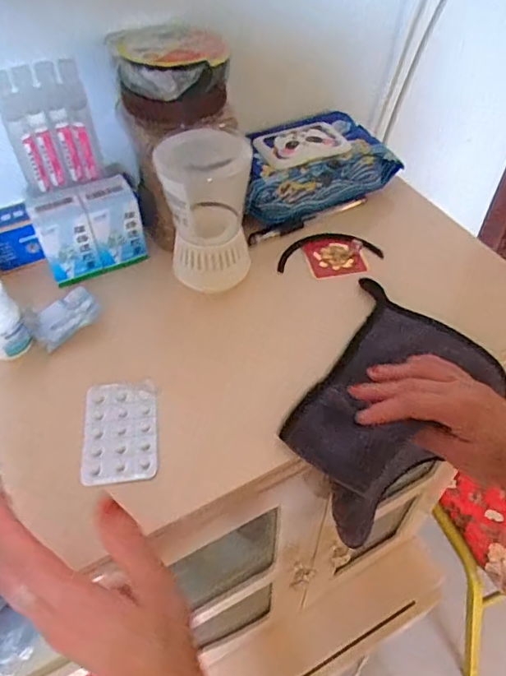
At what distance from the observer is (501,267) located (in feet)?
6.05

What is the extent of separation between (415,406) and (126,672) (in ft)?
0.80

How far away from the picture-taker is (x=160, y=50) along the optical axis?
419 mm

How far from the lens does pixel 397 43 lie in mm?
732

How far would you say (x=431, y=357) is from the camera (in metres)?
0.42

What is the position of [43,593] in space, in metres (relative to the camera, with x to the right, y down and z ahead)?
(-0.106, 0.129, 0.265)

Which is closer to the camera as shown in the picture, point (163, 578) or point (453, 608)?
point (163, 578)

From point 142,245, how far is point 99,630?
335 millimetres

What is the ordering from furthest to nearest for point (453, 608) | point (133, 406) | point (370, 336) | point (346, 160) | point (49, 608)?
1. point (453, 608)
2. point (346, 160)
3. point (370, 336)
4. point (133, 406)
5. point (49, 608)

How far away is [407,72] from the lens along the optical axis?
78.4 centimetres

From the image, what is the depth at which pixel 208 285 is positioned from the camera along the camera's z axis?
480 mm

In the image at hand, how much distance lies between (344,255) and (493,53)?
420mm

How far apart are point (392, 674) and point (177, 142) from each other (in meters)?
1.10

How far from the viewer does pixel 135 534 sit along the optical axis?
282mm

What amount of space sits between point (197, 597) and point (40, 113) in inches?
20.31

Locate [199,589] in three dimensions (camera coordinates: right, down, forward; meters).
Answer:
(-0.061, 0.283, 0.590)

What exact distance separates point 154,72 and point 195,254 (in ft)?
0.47

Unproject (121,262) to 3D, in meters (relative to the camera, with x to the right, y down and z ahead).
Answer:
(-0.127, -0.073, 0.506)

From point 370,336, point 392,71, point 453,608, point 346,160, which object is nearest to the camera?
point 370,336

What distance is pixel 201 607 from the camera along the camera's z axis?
58.9 cm

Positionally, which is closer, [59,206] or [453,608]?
[59,206]

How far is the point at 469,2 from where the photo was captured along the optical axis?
61.7 cm

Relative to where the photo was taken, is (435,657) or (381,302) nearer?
(381,302)
